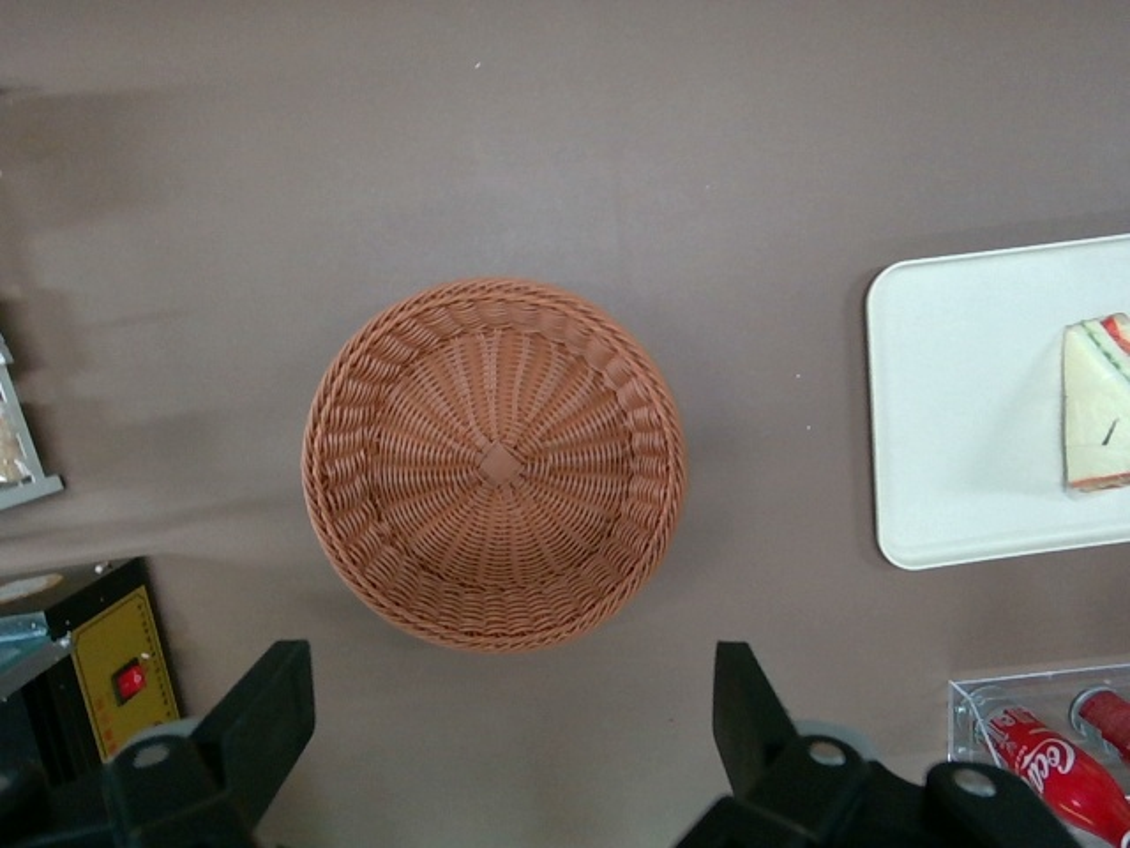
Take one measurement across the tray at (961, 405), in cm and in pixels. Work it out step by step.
Actual size ≈ 26.6 cm
Opposite edges: (995, 252), (1010, 557)
Apparent size = √((1010 − 995)² + (557 − 252)²) = 305 px
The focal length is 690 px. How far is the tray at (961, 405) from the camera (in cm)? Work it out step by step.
Depth = focal length × actual size / apparent size = 690 × 26.6 / 305 = 60.2 cm
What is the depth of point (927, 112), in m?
0.543
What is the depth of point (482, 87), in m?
0.531
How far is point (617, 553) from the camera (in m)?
0.564
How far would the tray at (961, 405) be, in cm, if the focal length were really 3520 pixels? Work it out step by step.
Depth = focal length × actual size / apparent size = 3520 × 26.6 / 305 = 307.0 cm
